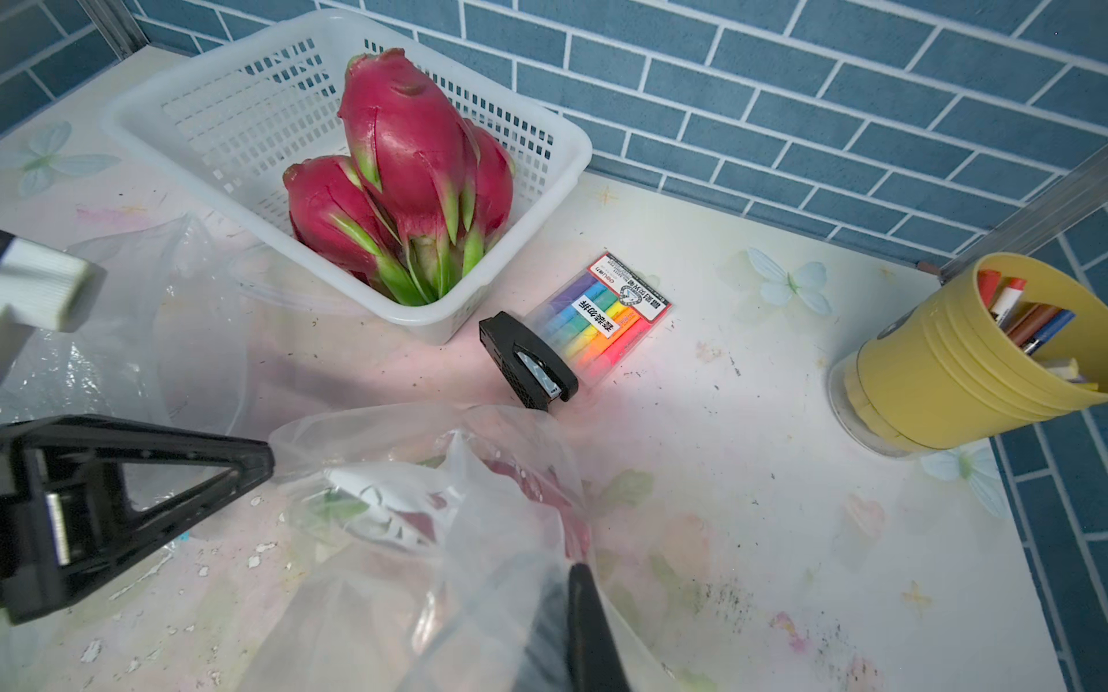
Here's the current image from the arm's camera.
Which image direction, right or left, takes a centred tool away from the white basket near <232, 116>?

right

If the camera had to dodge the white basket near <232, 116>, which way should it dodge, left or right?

right

